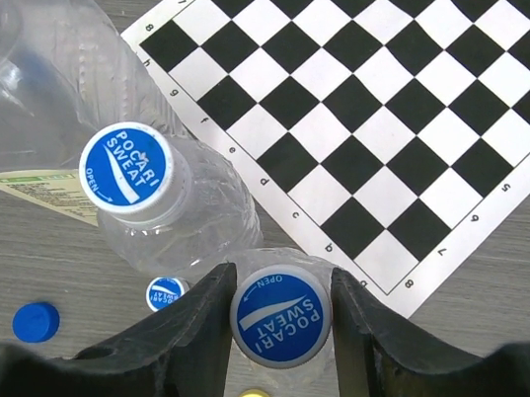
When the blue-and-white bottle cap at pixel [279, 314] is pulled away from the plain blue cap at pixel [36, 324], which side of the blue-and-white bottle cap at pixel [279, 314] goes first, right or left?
right
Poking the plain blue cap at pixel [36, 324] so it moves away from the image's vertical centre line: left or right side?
right
